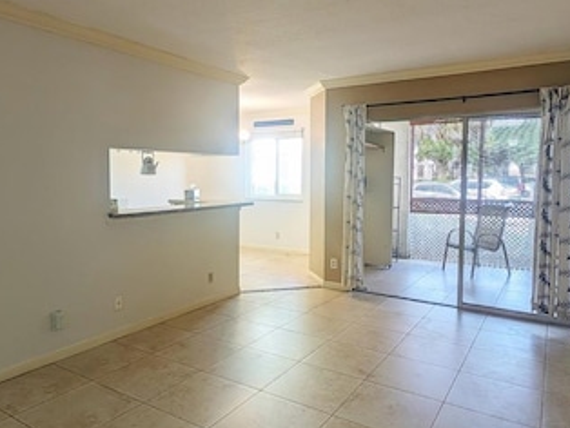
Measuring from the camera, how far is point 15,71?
2830mm

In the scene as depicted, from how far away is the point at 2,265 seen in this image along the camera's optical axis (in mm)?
2840

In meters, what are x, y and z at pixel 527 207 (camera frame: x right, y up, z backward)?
(2.63, 0.08, -4.82)

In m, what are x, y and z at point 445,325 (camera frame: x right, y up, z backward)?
(1.49, -1.04, -4.14)

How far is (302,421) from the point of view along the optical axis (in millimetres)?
2509

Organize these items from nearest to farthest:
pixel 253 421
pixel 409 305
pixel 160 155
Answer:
pixel 253 421 < pixel 409 305 < pixel 160 155

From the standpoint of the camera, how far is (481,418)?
2.58 metres

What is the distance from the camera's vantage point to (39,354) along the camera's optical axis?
10.2 feet

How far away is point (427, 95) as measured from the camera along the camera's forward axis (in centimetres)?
462

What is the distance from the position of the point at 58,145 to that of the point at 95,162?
31cm

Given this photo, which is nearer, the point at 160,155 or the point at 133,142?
the point at 133,142

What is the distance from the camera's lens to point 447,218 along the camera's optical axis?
6645mm

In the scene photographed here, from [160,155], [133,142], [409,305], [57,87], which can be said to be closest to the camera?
[57,87]

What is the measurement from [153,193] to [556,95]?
15.2 ft

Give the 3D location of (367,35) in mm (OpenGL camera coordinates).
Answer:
(655, 1445, -3472)

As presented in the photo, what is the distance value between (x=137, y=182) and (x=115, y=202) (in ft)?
6.54

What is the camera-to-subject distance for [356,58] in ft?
13.8

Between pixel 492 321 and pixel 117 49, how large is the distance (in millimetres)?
4195

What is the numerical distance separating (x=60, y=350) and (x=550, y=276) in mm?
4251

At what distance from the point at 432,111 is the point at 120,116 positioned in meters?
3.12

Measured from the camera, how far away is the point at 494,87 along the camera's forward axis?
4.26 m

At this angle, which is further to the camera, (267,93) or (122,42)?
(267,93)
